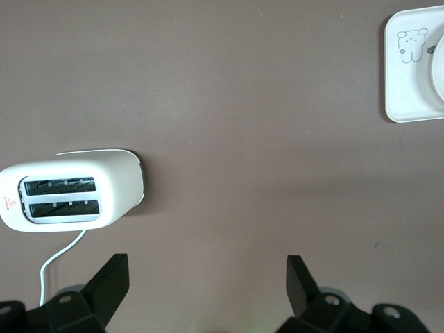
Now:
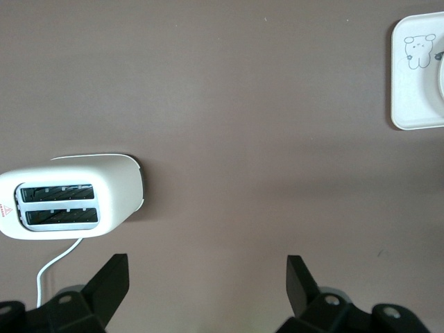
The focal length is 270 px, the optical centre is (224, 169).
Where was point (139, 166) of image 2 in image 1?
[139, 161]
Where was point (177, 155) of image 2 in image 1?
[176, 149]
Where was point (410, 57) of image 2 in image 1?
[403, 51]
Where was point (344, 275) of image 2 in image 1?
[341, 266]
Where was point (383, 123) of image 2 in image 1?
[378, 116]
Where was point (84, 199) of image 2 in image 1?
[86, 192]
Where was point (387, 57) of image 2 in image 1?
[381, 51]
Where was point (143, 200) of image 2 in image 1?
[143, 195]
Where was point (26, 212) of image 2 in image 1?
[30, 205]
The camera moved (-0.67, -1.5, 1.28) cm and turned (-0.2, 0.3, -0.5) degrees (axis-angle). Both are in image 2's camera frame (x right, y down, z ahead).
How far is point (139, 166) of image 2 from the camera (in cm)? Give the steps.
Match in image 1: (139, 161)
Lens distortion: small
With the camera's turn undone = (139, 161) rotated by (0.2, -0.3, 0.5) degrees = (138, 159)
Shift in y = 159 - 166 = -7 px, too small to triangulate
Depth by eye ≈ 59.3 cm
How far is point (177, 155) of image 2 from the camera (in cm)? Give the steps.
Match in image 1: (176, 149)
Lens distortion: small
With the camera's turn undone = (176, 149) rotated by (0.2, -0.3, 0.5) degrees = (175, 148)
Shift in y = 148 - 155 = -7 px, too small to triangulate
Depth by eye ≈ 59.5 cm
